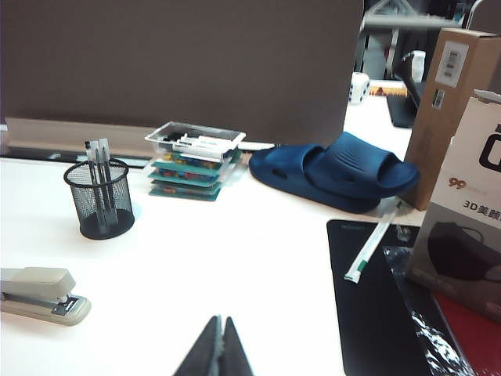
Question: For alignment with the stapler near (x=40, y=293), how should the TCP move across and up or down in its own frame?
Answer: 23.3 centimeters left and 22.5 centimeters down.

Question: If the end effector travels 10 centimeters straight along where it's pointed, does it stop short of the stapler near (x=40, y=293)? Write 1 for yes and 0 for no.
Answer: 1

